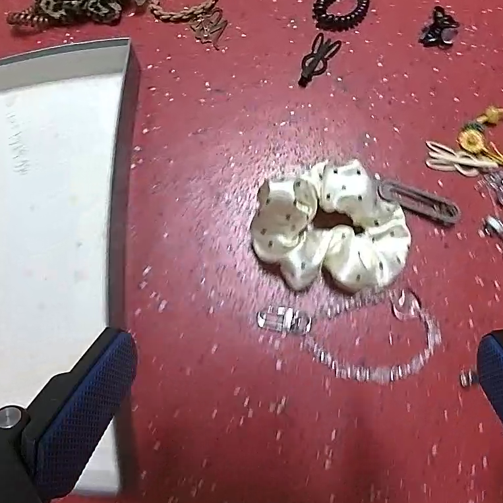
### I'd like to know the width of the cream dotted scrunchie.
About 6.7 centimeters

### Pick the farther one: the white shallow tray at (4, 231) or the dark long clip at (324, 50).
The dark long clip

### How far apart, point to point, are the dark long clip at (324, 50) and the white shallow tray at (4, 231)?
About 27.4 centimeters

